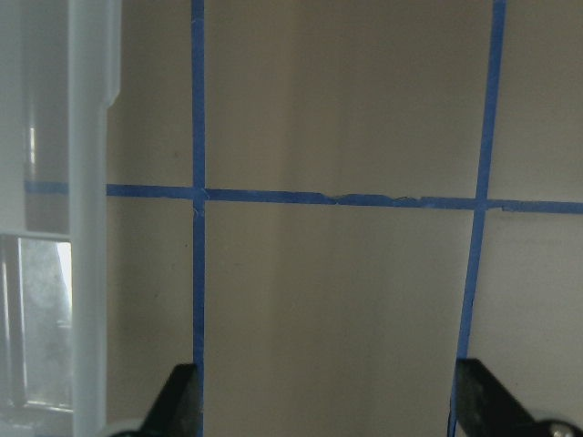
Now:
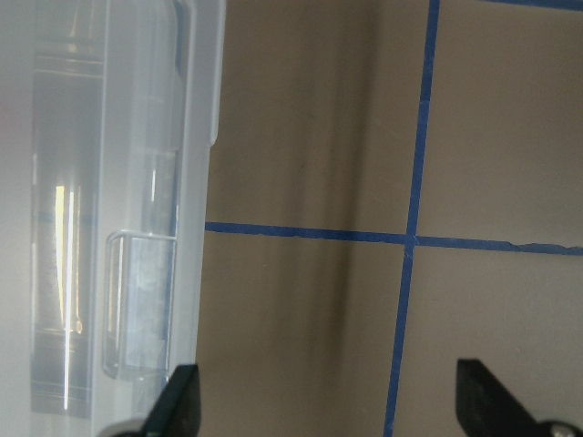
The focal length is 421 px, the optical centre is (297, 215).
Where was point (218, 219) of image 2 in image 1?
out of view
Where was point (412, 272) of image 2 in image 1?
[205, 232]
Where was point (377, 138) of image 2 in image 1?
[144, 70]
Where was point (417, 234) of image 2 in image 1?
[206, 186]
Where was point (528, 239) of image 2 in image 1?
[344, 189]
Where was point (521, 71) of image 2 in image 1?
out of view
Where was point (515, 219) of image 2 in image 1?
[324, 165]
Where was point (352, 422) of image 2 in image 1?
hidden
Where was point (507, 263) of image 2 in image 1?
[320, 218]
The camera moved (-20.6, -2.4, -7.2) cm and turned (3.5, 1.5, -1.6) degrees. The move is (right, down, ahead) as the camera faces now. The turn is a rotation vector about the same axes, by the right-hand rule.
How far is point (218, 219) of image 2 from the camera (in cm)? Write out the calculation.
Same point in image 1: out of view, so can't triangulate
Estimated depth ≈ 41.7 cm
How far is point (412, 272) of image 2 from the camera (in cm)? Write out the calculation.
Same point in image 1: (205, 232)
Lens distortion: small
With the camera's turn undone = (205, 232) rotated by (-3.5, -1.5, 1.6) degrees = (192, 255)
Disparity in x = 192 - 412 = -220 px
Pixels from centre = 192 - 297 = -105 px
Depth = (focal length × move right - pixels from centre × move ahead) / disparity = (421 × (-20.6) - (-105) × (-7.2)) / (-220) = (-8672.6 - 756) / (-220) = -9428.6 / (-220) = 42.9 cm
